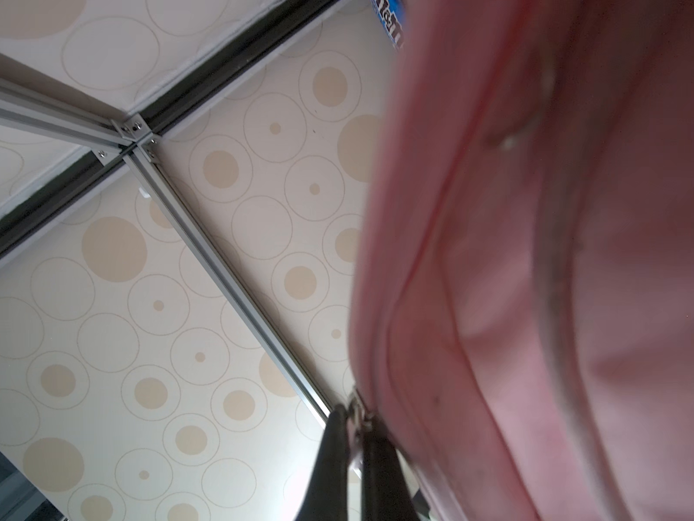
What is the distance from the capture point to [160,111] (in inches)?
16.87

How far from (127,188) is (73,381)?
12.61 inches

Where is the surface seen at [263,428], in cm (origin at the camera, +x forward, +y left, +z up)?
(53.6, 15.2, -28.4)

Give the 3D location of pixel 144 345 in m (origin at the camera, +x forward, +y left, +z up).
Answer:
(0.502, 0.340, -0.133)

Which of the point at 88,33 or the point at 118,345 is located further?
the point at 118,345

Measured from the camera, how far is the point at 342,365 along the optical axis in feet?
1.762

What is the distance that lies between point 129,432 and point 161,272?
0.275 metres

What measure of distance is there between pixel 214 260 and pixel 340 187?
23.1 cm

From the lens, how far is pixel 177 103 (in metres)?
0.428

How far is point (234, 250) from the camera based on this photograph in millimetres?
493

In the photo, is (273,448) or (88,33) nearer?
(88,33)

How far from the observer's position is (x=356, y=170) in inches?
19.31

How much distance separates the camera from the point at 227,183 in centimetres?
47.7

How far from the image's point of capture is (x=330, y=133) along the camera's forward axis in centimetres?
48.0

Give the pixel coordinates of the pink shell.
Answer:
(617, 270)

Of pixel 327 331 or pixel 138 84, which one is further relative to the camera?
pixel 327 331

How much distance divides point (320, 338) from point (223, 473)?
0.962 feet

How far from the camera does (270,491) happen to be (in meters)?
0.555
